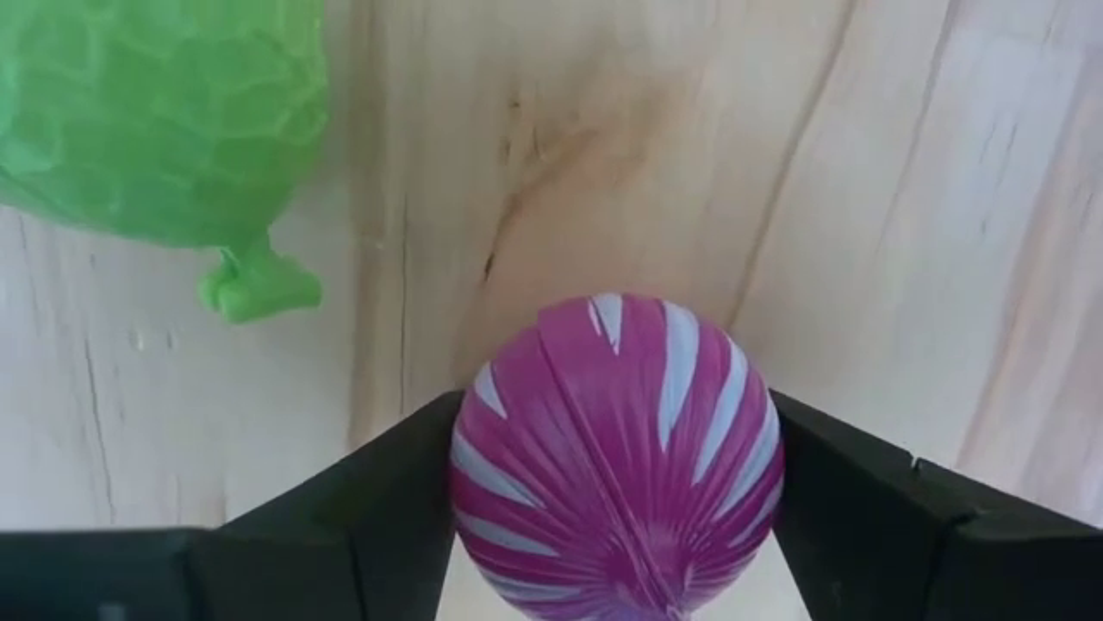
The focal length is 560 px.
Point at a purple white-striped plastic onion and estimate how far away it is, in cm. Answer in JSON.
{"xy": [617, 468], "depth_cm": 7.2}
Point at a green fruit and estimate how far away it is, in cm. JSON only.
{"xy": [162, 92], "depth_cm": 5.5}
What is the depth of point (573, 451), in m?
0.073
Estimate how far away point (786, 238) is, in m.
0.107
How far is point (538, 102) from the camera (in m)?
0.096
